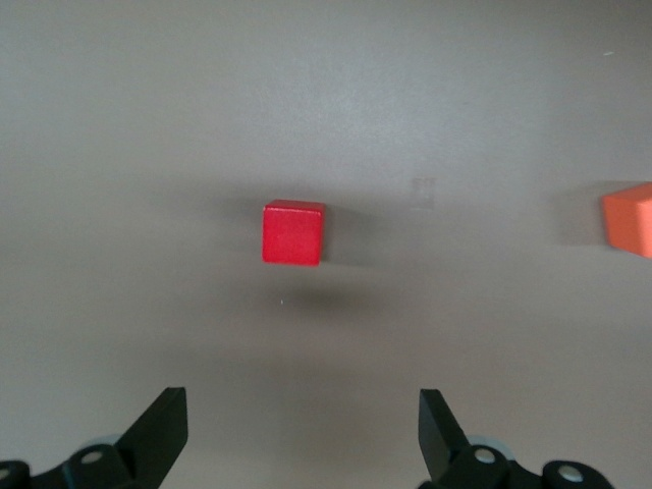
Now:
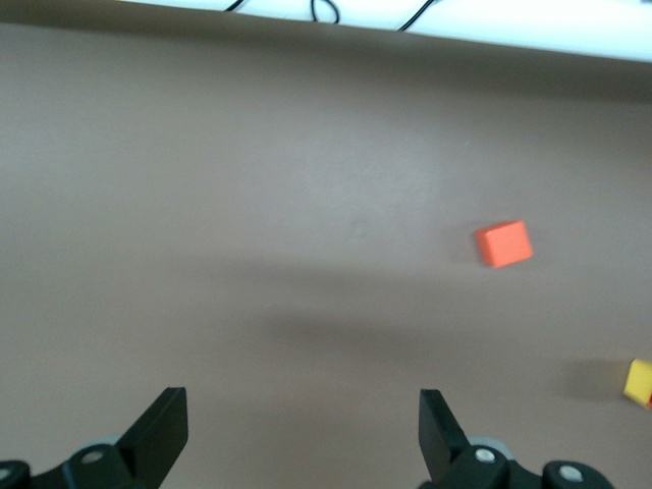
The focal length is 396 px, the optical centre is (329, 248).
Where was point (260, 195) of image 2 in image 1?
[269, 134]
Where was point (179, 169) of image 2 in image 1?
[138, 90]
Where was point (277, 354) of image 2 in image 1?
[296, 366]
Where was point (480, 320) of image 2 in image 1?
[588, 323]
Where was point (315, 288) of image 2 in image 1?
[353, 277]
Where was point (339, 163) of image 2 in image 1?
[398, 83]
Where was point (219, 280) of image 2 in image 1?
[209, 265]
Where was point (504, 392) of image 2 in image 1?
[608, 416]
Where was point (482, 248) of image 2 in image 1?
[612, 221]
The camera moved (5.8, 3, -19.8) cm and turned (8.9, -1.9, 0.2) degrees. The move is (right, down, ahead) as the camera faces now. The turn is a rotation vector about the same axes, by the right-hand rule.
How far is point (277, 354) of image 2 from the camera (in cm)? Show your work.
Same point in image 1: (296, 366)
Lens distortion: small
With the camera's turn undone = (296, 366) rotated by (-8.9, 1.9, -0.2) degrees = (308, 437)
Disparity in y = 437 - 354 = 83 px
Pixels from centre = 437 - 248 = 189 px
Depth = (focal length * move down - pixels from centre * move ahead) / disparity = (396 * 3 - 189 * (-19.8)) / 83 = (1188 - (-3742.2)) / 83 = 4930.2 / 83 = 59.4 cm
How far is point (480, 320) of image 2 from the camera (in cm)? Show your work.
Same point in image 1: (588, 323)
Lens distortion: small
With the camera's turn undone = (588, 323) rotated by (-8.9, 1.9, -0.2) degrees = (620, 391)
Disparity in x = 620 - 480 = 140 px
Pixels from centre = 620 - 329 = 291 px
Depth = (focal length * move right - pixels from centre * move ahead) / disparity = (396 * 5.8 - 291 * (-19.8)) / 140 = (2296.8 - (-5761.8)) / 140 = 8058.6 / 140 = 57.6 cm
